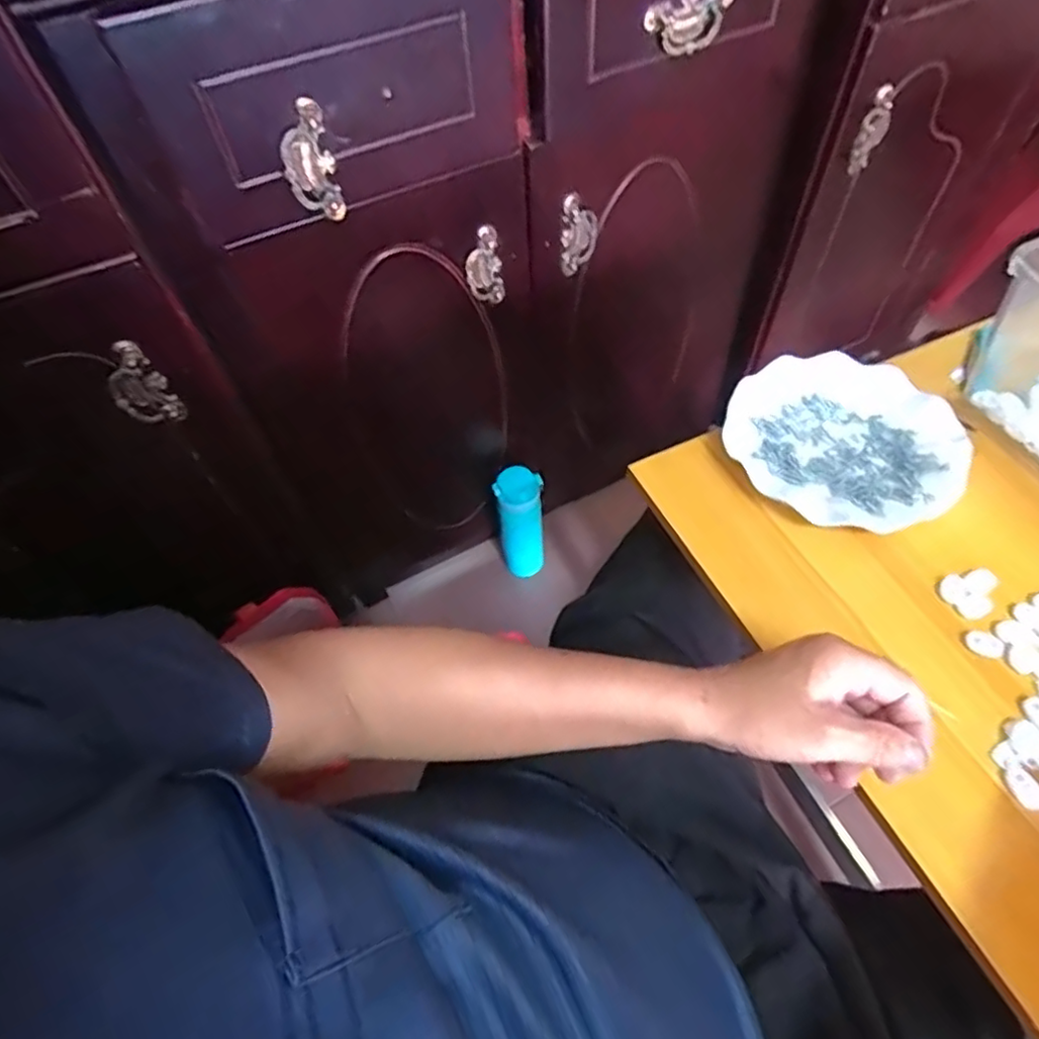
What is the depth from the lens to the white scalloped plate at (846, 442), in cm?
54.3
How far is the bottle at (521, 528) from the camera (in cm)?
98.5
